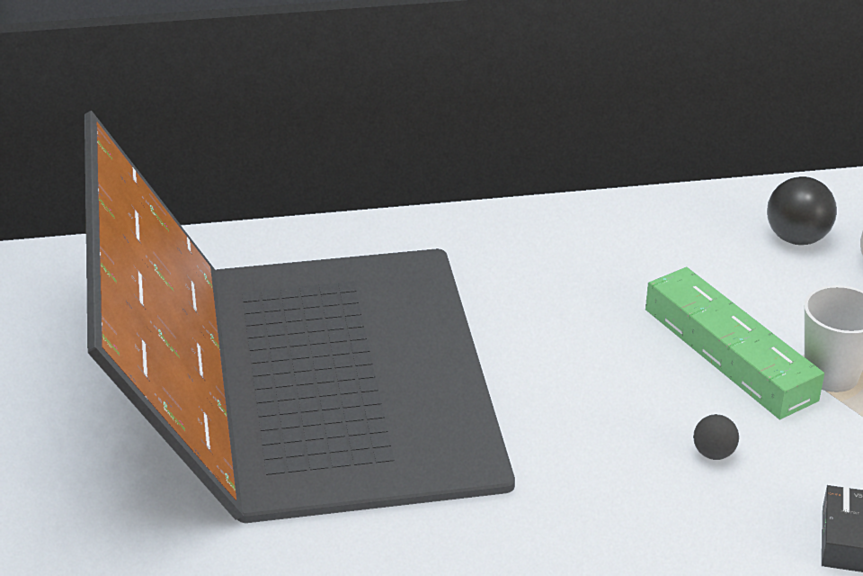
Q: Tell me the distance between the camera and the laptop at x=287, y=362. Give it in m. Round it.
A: 1.6 metres
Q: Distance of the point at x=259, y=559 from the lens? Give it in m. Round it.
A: 1.4 metres
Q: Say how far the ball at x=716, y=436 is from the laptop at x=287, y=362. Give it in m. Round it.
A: 0.4 metres
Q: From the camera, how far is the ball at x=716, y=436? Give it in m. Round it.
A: 1.5 metres
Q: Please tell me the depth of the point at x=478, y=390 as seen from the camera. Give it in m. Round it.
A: 1.5 metres
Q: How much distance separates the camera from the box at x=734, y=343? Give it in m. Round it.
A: 1.6 metres
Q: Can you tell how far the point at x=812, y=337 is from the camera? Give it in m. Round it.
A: 1.5 metres
